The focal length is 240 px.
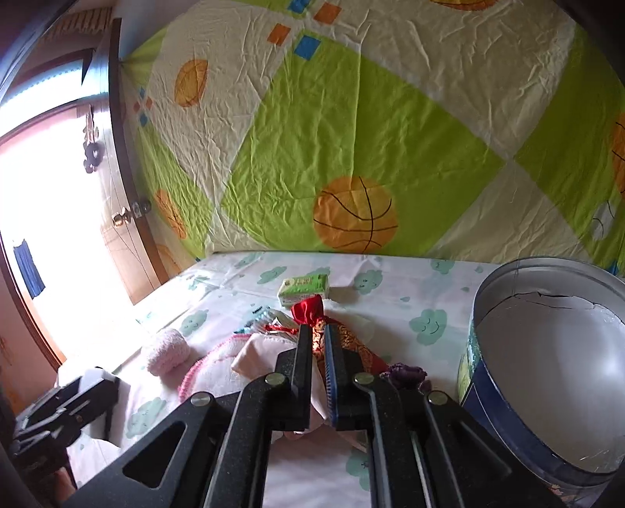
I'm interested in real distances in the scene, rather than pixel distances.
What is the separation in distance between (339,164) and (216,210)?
32.5cm

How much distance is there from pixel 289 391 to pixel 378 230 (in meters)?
0.34

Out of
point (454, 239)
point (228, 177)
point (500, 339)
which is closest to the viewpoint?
point (500, 339)

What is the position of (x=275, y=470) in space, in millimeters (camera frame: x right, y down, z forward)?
(-32, 160, 139)

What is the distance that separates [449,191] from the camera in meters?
0.29

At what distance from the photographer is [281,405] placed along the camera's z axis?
7.2 cm

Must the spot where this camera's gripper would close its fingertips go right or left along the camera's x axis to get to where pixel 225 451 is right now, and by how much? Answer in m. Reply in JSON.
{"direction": "left", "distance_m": 0.024}

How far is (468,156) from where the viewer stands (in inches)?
9.79

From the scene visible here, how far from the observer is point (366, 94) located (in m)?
0.26

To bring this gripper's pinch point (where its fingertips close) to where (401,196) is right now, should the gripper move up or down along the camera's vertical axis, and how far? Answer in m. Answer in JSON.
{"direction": "up", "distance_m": 0.144}

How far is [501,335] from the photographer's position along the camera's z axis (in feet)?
0.64

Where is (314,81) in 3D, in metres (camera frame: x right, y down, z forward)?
(-0.002, -0.283, 0.280)

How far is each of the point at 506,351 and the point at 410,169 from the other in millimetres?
261

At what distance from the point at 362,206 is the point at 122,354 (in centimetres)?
48.2

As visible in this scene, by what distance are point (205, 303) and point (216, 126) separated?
35.4 cm

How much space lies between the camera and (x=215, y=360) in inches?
8.32

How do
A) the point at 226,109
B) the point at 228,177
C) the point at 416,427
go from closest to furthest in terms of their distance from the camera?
the point at 416,427, the point at 226,109, the point at 228,177

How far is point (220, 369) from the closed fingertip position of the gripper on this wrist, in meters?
0.13

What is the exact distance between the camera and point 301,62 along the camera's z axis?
26.8cm

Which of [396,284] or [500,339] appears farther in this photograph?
[396,284]

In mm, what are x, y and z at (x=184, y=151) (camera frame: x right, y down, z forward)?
(-321, -289, 472)

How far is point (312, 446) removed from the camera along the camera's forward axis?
15.7 cm

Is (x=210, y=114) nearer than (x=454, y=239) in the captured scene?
No

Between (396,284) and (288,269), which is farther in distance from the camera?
(288,269)

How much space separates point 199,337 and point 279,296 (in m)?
0.14

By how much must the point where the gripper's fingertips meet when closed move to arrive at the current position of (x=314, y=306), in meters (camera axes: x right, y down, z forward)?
(-0.002, 0.002, 0.120)

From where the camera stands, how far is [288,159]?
0.37 m
